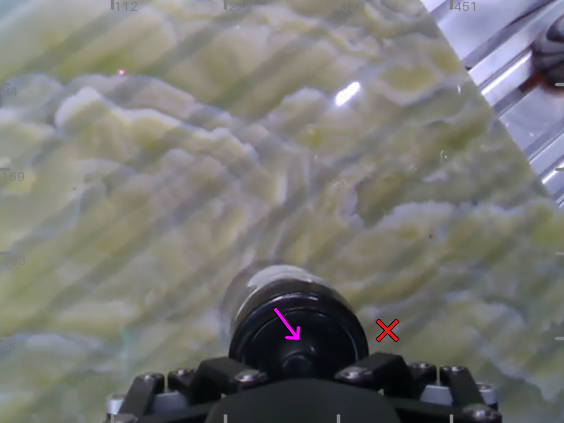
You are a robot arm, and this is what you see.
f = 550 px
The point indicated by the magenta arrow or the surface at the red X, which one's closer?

It looks like the point indicated by the magenta arrow is nearer.

